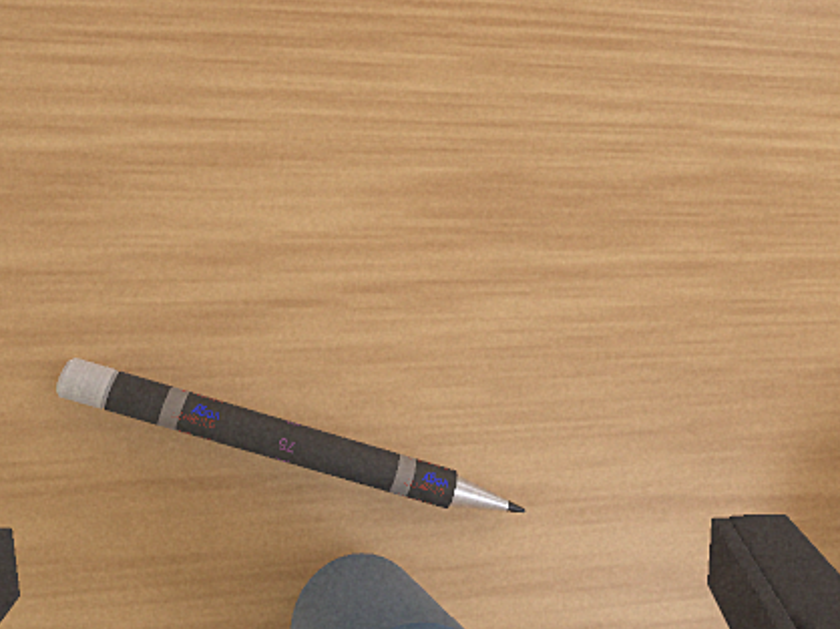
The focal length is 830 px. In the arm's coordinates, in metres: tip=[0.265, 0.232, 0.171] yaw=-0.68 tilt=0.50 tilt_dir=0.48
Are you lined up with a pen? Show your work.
Pen: at (272, 437)
Spot straight below the gripper: (317, 498)
Gap right in the picture ~ -0.013 m
Gap up in the picture ~ 0.016 m
Picture right, in the arm's axes = (cos(yaw), sin(yaw)) = (cos(-0.68), sin(-0.68)) = (0.778, -0.629)
Picture up, in the arm's axes = (-sin(yaw), cos(yaw)) = (0.629, 0.778)
Move = gap right * picture right + gap up * picture up = -0.013 * (0.778, -0.629) + 0.016 * (0.629, 0.778) = (0.000, 0.021) m
Goal = tip + move = (0.265, 0.232) + (0.000, 0.021) = (0.265, 0.253) m
Distance to move = sqrt(0.000**2 + 0.021**2) = 0.021 m
Lined up (within 0.02 m)? 0.021 >= 0.02, so no
